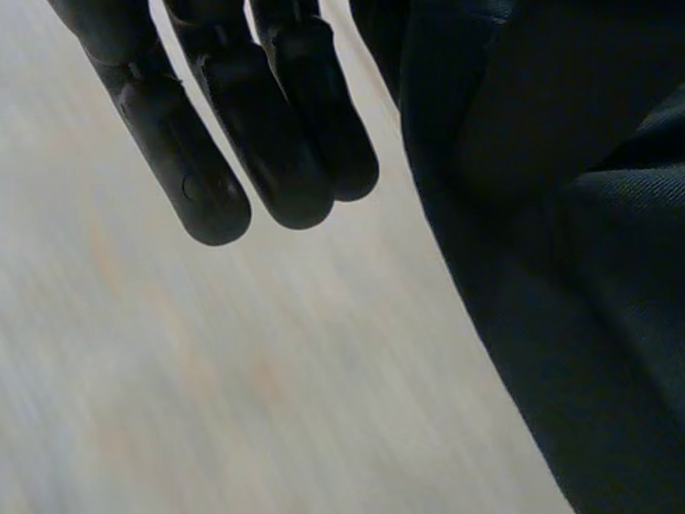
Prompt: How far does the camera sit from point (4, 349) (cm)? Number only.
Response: 52.6

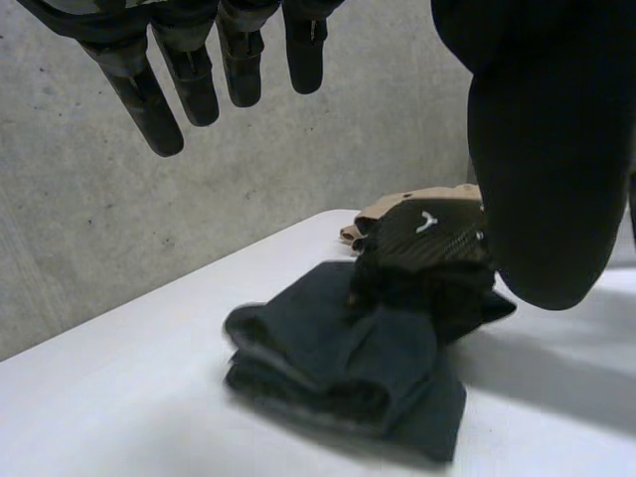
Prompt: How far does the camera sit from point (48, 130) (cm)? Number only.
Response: 57.2

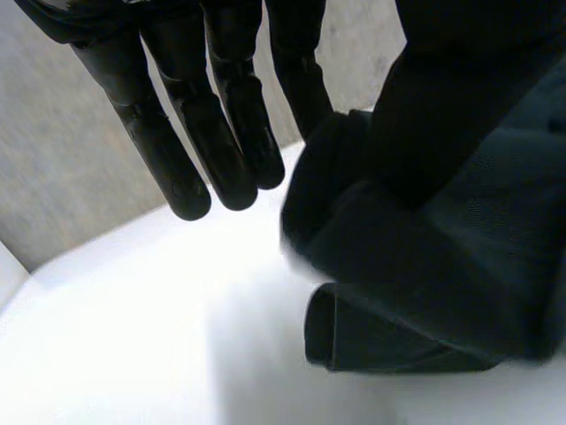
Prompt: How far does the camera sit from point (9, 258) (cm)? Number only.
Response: 60.0

